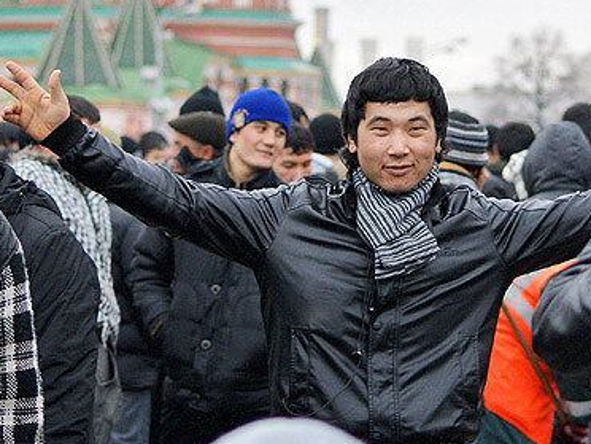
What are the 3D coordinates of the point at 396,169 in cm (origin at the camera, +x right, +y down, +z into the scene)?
(24, -12, 477)

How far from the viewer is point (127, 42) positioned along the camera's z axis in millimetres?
53080

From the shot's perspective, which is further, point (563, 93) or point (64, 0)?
point (563, 93)

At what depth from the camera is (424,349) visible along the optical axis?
4.60 metres

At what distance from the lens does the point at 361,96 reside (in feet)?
16.1

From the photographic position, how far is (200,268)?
24.4 ft

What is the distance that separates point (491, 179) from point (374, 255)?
4811 millimetres

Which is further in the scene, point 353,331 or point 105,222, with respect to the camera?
point 105,222

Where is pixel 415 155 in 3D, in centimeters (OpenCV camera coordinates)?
(28, -16, 478)

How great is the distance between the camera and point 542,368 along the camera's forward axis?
696 cm

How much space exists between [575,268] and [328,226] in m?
1.35

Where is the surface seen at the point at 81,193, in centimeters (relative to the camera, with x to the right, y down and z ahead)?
(-72, -10, 692)

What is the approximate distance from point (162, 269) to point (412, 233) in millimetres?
3538

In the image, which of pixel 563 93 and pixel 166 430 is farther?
pixel 563 93

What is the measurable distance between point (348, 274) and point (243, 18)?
5724cm

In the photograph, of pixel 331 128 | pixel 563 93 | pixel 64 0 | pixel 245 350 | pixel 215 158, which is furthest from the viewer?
pixel 563 93

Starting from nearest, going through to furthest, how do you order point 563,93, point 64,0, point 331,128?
point 331,128
point 64,0
point 563,93

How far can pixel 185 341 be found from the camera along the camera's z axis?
287 inches

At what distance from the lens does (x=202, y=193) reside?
4.72 metres

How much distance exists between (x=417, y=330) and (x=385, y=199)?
0.33 metres

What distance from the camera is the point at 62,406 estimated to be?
514cm

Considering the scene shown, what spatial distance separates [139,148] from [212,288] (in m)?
6.66

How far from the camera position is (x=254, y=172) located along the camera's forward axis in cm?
762
